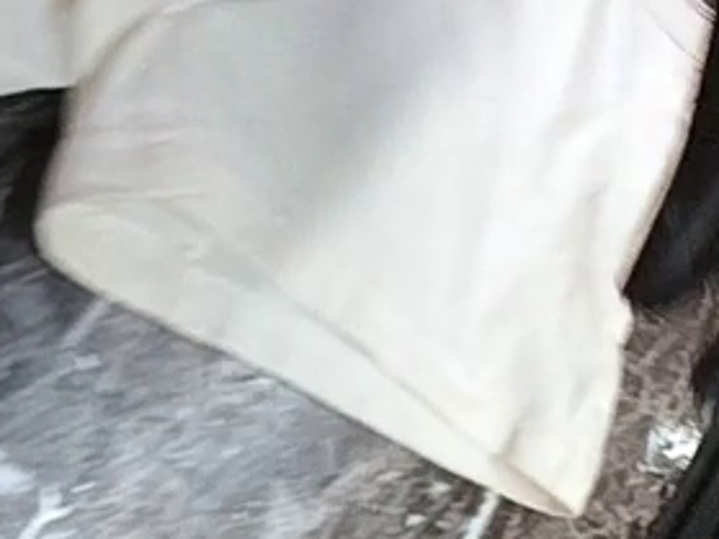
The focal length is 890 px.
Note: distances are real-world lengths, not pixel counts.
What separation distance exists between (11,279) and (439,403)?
0.124 m

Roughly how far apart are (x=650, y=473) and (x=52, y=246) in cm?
23.2

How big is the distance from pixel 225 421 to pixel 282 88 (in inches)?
3.29

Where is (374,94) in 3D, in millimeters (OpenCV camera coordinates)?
(5, -47, 237)

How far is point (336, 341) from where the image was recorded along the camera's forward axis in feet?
0.744

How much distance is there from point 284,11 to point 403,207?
61 mm

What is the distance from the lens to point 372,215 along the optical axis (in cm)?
23.4

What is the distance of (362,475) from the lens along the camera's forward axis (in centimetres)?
23.4

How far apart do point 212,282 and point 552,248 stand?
118 mm

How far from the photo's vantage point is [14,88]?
0.178 metres

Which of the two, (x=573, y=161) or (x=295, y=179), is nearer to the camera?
(x=295, y=179)

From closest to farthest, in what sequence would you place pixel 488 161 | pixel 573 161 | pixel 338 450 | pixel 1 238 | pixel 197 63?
pixel 1 238 < pixel 197 63 < pixel 338 450 < pixel 488 161 < pixel 573 161

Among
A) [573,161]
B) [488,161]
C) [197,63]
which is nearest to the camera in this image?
[197,63]

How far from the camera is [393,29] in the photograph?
0.242 meters

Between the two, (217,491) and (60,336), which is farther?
(217,491)

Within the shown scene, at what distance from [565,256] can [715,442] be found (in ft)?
0.412

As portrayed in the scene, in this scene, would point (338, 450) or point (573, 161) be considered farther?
point (573, 161)

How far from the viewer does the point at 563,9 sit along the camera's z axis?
0.287m

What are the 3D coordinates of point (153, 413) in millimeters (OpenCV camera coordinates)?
(-47, 34, 198)

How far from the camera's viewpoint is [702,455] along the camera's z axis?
13.15 inches

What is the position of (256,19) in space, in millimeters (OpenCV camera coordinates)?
(-25, -63, 215)

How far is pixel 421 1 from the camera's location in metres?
0.249

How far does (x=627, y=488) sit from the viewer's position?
0.304 m
